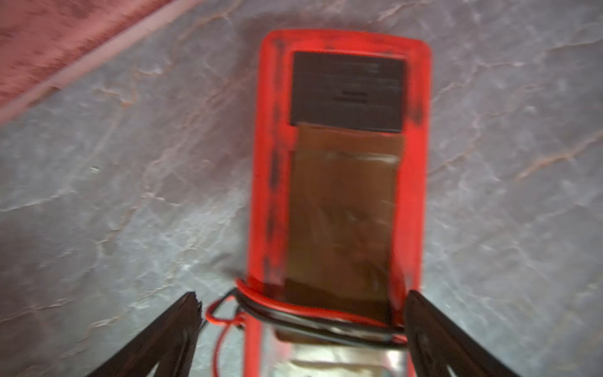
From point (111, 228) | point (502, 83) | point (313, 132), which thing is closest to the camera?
point (313, 132)

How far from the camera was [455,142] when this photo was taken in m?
0.13

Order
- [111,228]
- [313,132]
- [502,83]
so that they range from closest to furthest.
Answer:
1. [313,132]
2. [502,83]
3. [111,228]

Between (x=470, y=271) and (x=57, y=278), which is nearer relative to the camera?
(x=470, y=271)

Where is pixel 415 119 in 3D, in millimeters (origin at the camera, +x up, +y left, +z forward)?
(27, -52, 94)

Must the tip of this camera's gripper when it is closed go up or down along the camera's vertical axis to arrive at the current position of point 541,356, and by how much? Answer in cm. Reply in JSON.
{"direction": "down", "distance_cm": 4.7}

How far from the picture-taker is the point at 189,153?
140 mm

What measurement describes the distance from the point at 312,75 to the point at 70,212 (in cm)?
18.5

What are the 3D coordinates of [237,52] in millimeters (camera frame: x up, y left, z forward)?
(79, 39, 136)

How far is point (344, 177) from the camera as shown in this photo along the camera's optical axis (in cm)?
9.4

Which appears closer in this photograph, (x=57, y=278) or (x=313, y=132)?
(x=313, y=132)

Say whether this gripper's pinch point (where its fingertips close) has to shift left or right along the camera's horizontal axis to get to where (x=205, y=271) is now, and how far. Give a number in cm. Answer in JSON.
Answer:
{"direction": "left", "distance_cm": 6.2}

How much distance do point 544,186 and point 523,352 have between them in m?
0.10

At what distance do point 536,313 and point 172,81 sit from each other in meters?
0.27

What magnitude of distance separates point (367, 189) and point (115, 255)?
0.17 metres

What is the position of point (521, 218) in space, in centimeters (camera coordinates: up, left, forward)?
(-1.9, -13.4, 12.7)

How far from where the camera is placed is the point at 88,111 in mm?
145

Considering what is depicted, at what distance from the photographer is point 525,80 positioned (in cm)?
12.4

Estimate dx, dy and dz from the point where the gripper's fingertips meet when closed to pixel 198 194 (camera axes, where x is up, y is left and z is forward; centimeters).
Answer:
(4.5, 6.7, 4.5)

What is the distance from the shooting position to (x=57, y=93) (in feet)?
0.48

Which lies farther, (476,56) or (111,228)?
(111,228)

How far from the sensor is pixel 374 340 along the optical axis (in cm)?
9.0

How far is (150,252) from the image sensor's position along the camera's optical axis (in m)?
0.14

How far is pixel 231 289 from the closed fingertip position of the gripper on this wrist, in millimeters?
64

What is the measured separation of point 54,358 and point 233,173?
18.2 cm

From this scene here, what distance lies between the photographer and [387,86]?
94 mm

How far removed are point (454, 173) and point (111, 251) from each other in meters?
0.23
